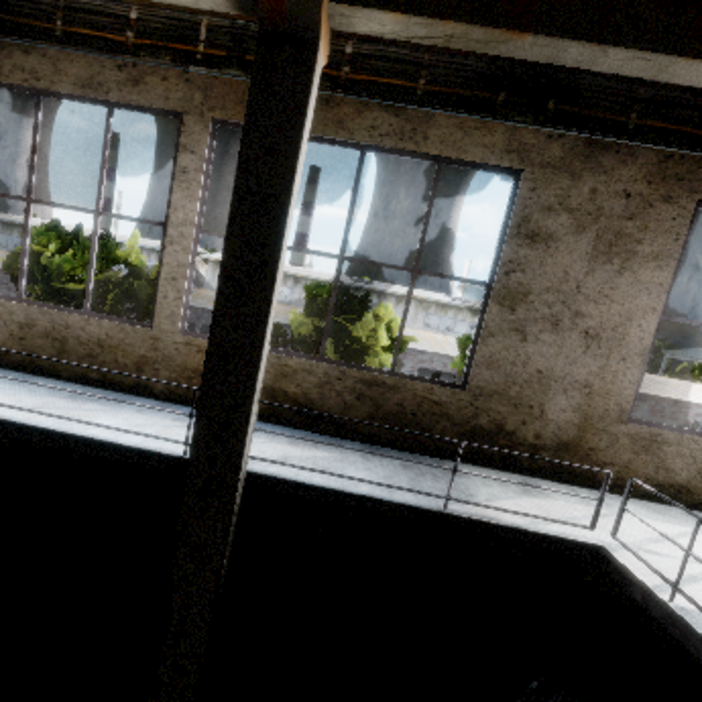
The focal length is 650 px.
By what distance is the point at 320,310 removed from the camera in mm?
24755

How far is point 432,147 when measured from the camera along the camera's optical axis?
833 cm

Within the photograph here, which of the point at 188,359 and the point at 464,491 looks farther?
the point at 188,359

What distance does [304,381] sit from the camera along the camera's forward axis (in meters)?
8.44

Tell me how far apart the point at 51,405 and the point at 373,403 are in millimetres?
3940

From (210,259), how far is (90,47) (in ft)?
144

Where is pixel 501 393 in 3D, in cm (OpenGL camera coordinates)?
(182, -60, -851)

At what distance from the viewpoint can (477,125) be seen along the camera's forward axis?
8.33 meters

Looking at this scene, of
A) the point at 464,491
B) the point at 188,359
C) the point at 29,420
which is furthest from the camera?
the point at 188,359

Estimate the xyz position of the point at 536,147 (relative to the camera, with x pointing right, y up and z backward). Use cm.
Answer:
(204, 226, -837)

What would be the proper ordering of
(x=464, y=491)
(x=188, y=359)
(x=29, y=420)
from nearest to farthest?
(x=29, y=420) → (x=464, y=491) → (x=188, y=359)

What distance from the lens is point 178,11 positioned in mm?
8081

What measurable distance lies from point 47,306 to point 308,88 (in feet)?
16.4

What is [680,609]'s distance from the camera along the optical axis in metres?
4.83

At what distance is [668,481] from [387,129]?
5528mm

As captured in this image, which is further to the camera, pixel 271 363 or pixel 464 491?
pixel 271 363

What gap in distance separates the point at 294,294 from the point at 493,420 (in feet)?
145

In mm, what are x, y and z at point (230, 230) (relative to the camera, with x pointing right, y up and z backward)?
(-985, 922, -5282)

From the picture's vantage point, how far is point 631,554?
6005 mm

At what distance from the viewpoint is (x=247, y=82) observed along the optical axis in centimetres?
823

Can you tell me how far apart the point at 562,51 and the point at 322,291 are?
762 inches

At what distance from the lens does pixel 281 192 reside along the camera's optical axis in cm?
528
